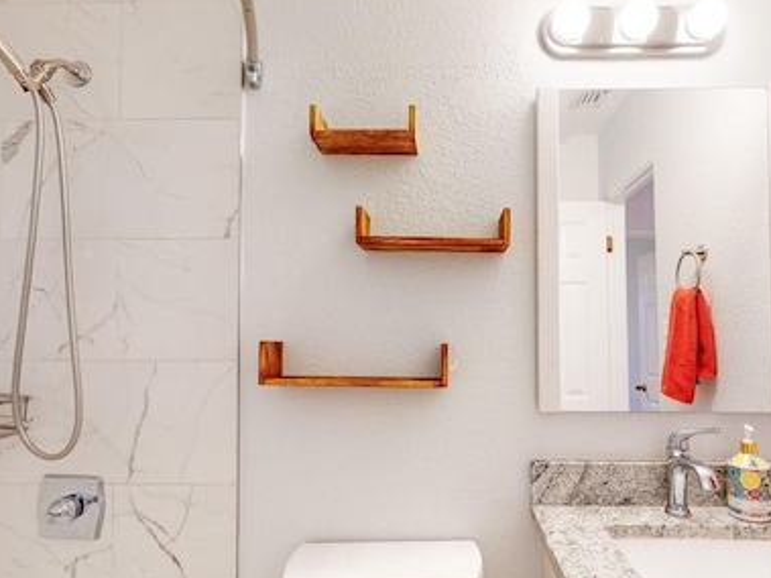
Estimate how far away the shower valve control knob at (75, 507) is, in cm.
126.5
